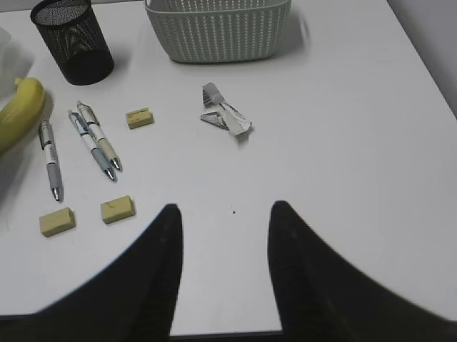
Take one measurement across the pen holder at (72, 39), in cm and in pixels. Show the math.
Real size ≈ 7.4 cm
Edges: (48, 49), (101, 29)
Size in pixels = sqrt((101 - 48)^2 + (49 - 29)^2) = 57 px
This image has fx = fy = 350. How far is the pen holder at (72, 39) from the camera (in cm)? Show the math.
Distance = focal length * real size / size in pixels = 350 * 7.4 / 57 = 45.4 cm
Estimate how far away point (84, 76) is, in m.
0.500
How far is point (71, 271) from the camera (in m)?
0.345
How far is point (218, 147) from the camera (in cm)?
42.3
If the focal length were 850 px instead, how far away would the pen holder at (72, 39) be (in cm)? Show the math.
Distance = focal length * real size / size in pixels = 850 * 7.4 / 57 = 110.4 cm
